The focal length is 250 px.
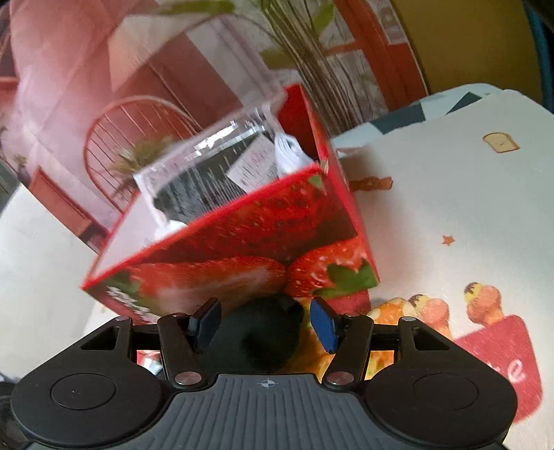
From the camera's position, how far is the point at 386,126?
35.0 centimetres

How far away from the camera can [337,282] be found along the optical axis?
7.89 inches

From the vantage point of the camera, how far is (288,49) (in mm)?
405

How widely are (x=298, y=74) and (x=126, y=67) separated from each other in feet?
1.257

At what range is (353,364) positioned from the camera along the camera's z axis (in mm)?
61

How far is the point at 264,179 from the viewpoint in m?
0.322

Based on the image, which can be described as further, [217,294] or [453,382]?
[217,294]

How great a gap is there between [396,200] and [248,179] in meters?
0.182

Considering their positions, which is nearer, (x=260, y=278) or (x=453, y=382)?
(x=453, y=382)

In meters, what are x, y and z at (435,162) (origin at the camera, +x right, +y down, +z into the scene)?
(0.199, -0.094, 0.244)

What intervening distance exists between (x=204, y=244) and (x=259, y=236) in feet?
0.129

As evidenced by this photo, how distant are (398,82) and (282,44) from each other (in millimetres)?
252

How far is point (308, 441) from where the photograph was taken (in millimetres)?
37

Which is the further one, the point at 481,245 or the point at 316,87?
the point at 316,87

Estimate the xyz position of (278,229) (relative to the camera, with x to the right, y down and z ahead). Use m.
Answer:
(0.009, -0.008, 0.161)

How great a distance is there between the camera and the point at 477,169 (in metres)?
0.201

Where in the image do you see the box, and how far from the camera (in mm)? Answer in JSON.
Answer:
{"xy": [242, 249], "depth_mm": 176}

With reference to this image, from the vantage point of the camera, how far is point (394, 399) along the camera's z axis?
45mm
